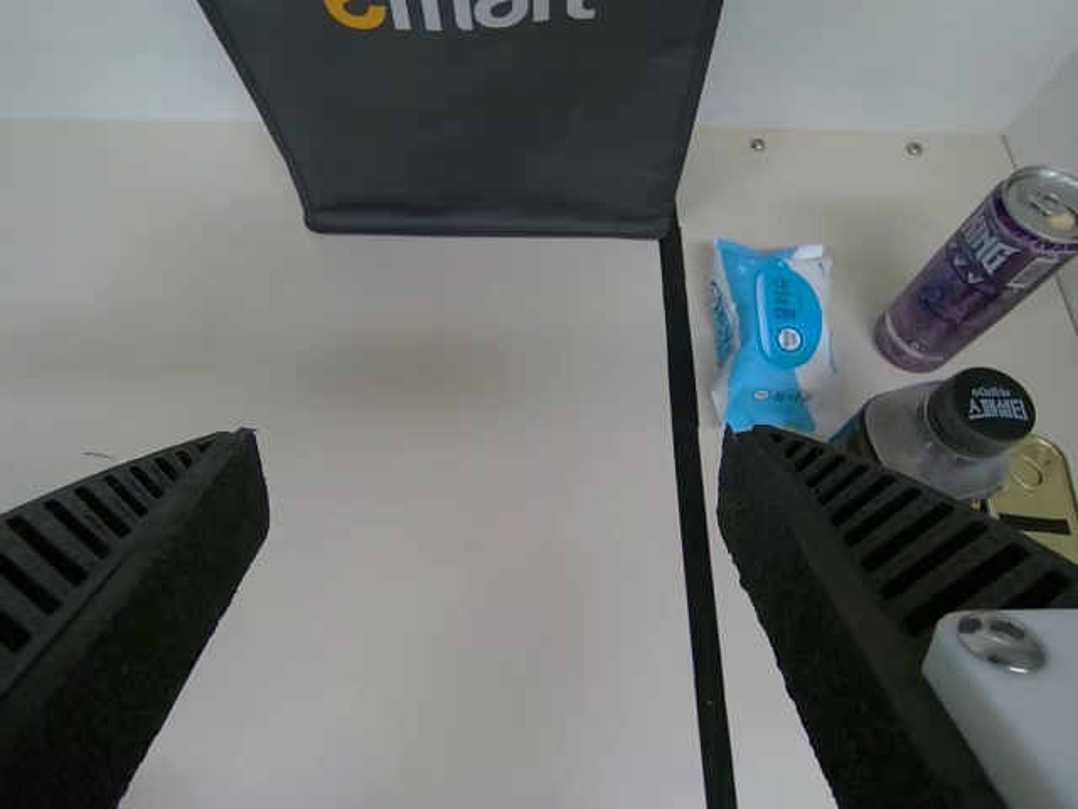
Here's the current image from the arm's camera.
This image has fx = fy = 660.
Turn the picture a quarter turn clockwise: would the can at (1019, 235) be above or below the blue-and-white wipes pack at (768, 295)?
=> below
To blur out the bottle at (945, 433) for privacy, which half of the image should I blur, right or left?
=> right
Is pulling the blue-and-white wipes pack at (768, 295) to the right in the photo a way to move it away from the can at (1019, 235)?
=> no
